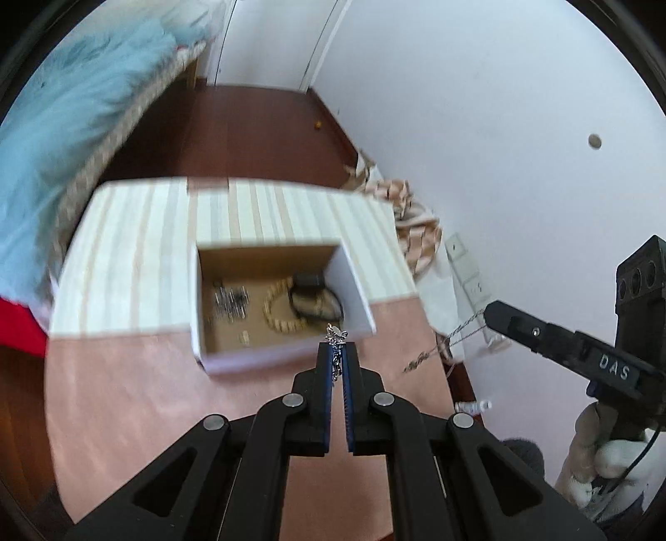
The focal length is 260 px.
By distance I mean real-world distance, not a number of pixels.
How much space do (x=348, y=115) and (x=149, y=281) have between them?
63.69 inches

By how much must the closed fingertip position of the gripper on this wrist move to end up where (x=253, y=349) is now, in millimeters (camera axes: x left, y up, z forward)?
(94, -42, 146)

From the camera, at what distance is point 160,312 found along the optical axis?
253 millimetres

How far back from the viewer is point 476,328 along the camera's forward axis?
80.0 cm

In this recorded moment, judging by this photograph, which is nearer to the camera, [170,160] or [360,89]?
[170,160]

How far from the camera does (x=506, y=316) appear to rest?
0.455 ft

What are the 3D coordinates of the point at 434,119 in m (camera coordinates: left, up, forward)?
(-0.408, 0.667, 0.832)

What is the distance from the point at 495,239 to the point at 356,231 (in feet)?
1.82

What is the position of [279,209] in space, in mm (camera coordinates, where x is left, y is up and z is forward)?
(90, 120, 402)

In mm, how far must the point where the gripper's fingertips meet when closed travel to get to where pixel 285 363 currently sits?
174

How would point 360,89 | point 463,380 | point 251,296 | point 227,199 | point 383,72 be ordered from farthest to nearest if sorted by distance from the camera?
point 360,89, point 383,72, point 463,380, point 227,199, point 251,296

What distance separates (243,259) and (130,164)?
1174 millimetres

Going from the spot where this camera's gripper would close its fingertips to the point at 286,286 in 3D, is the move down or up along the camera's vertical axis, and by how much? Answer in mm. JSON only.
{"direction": "up", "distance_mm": 30}

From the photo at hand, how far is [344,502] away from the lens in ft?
0.70

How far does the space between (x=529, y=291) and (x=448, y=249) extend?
35.6 centimetres

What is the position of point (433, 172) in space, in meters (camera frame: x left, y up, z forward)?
(-0.395, 0.441, 0.905)

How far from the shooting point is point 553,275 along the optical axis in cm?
53.2

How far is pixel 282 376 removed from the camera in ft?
0.90

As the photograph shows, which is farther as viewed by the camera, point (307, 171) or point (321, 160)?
point (321, 160)

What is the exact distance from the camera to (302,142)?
1.38m

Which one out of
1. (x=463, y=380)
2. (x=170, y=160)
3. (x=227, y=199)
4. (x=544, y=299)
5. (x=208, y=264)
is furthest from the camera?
(x=170, y=160)

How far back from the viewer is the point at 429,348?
1.218ft

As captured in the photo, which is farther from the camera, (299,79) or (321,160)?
(299,79)

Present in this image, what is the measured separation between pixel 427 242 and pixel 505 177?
1.173 ft

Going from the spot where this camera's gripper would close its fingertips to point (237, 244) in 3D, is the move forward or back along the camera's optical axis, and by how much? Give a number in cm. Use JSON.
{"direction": "forward", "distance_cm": 12.9}

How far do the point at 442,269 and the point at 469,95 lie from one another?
26.92 inches

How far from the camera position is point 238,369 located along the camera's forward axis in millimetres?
258
